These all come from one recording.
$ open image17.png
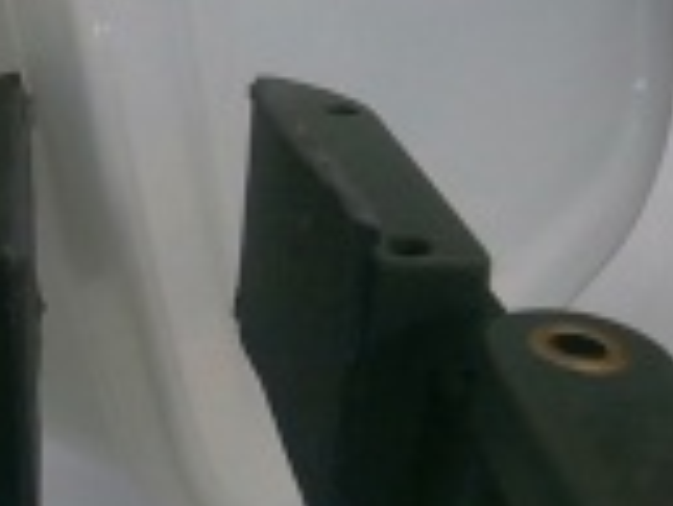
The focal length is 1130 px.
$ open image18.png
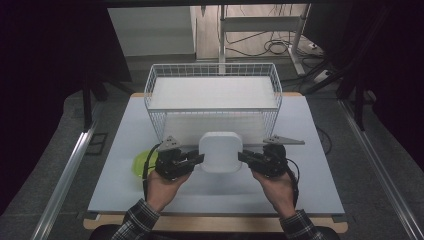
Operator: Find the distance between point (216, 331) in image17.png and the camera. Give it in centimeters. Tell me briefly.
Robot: Roughly 12.2 centimeters.
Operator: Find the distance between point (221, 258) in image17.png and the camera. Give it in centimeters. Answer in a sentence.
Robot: I'd estimate 12.2 centimeters.
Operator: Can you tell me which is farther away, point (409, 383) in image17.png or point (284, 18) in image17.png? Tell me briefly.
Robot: Point (284, 18) in image17.png, by depth.
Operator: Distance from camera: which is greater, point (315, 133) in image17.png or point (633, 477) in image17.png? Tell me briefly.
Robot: Looks like point (315, 133) in image17.png.
